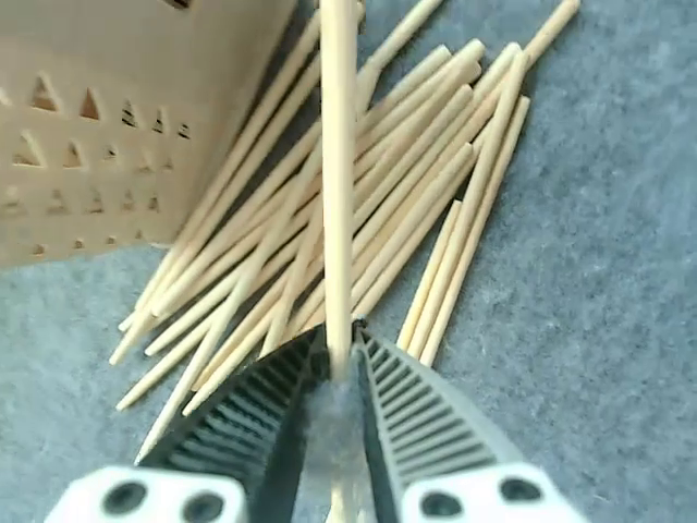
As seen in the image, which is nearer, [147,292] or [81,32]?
[81,32]

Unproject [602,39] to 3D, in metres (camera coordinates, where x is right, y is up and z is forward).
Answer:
(0.089, 0.078, 0.172)

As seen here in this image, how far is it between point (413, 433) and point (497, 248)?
0.383 feet

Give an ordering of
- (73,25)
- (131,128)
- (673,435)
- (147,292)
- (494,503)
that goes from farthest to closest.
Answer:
(147,292)
(673,435)
(131,128)
(73,25)
(494,503)

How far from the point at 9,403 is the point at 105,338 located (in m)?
0.085

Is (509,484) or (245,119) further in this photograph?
(245,119)

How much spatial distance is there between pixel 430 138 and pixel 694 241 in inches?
3.94

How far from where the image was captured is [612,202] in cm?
17.9

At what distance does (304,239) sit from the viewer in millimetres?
209

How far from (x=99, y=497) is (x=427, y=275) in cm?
14.6

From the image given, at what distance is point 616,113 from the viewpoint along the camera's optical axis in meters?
0.175

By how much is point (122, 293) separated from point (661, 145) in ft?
0.796

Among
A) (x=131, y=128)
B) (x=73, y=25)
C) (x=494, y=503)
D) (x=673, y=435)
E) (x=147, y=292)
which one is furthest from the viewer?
(x=147, y=292)

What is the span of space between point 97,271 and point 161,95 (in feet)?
0.415

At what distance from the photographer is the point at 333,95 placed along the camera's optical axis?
0.096 meters

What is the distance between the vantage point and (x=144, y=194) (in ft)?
0.601

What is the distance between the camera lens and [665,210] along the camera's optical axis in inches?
6.87

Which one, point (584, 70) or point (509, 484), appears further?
point (584, 70)

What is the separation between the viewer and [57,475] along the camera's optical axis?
0.277 m

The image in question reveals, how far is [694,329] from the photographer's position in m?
0.176

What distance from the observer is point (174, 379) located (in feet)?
0.804

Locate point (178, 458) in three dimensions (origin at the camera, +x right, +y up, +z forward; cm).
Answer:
(-2.9, -3.4, 8.5)

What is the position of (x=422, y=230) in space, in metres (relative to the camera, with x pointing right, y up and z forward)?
(0.029, 0.013, 0.196)
